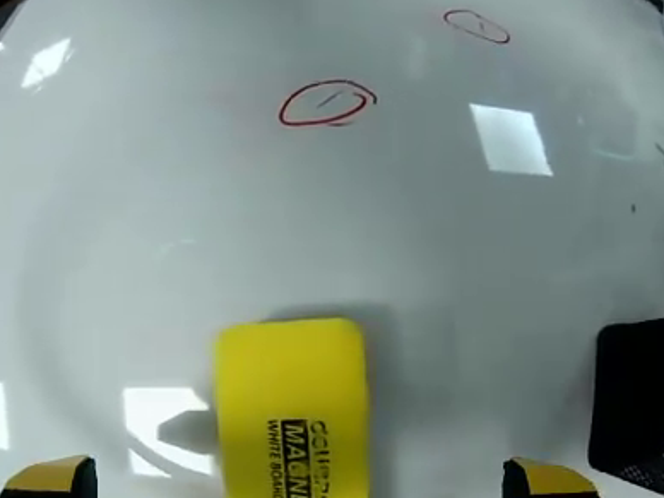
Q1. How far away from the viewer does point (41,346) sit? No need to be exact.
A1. 13 cm from the camera.

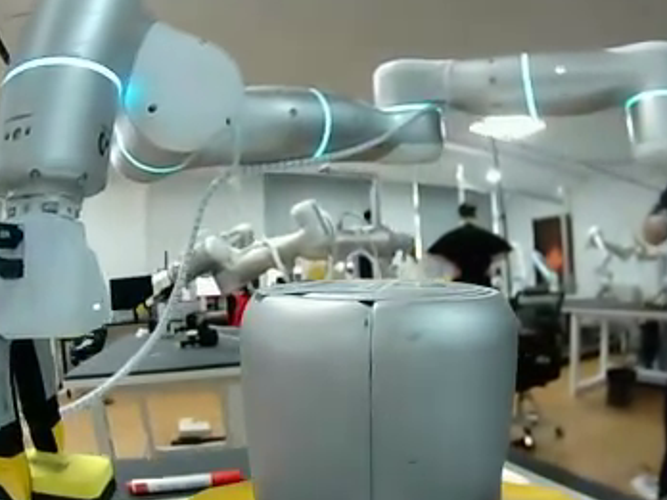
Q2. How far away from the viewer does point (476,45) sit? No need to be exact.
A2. 254 cm from the camera.

